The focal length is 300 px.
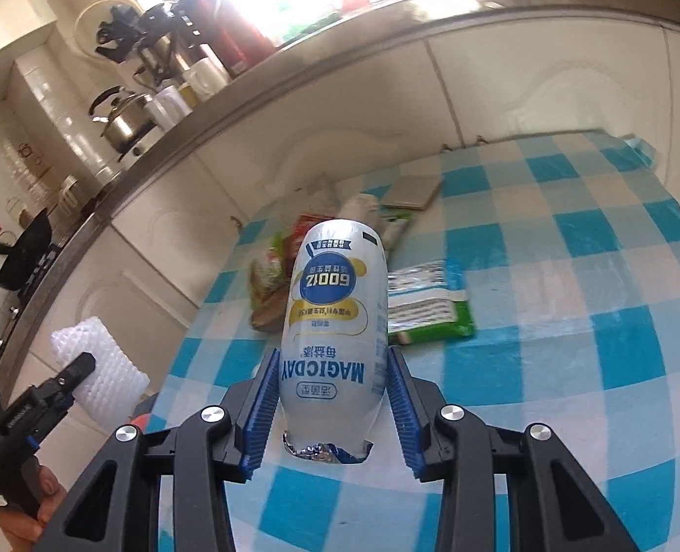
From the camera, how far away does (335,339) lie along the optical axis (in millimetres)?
103

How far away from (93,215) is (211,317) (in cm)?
54.7

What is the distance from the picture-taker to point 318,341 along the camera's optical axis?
0.104 m

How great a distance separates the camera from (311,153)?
0.421 m

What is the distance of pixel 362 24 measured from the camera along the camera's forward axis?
0.250 m

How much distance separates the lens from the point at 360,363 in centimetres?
10.1

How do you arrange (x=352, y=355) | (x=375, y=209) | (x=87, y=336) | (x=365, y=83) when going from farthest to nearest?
(x=365, y=83) → (x=375, y=209) → (x=87, y=336) → (x=352, y=355)

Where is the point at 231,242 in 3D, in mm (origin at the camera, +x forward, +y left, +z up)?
(609, 228, 72)

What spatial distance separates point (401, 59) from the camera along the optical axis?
0.958 feet

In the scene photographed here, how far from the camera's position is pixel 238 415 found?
0.252 feet

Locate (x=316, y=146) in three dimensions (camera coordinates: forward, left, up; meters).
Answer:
(0.411, 0.034, 0.189)

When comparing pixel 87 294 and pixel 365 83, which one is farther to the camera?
pixel 87 294

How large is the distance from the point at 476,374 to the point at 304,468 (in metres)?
0.132

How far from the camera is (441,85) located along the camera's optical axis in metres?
0.308

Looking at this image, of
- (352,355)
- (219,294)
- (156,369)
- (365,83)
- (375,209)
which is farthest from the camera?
(156,369)

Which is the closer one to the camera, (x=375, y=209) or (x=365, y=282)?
(x=365, y=282)

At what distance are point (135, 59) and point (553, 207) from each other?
1282 millimetres

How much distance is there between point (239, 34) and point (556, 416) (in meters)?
0.903

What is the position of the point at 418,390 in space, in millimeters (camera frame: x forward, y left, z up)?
(88, -25, -36)

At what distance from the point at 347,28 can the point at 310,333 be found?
0.335 m

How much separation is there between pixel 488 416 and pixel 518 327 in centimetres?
6.6

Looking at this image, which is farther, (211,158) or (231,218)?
(231,218)

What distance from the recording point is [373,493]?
0.149m
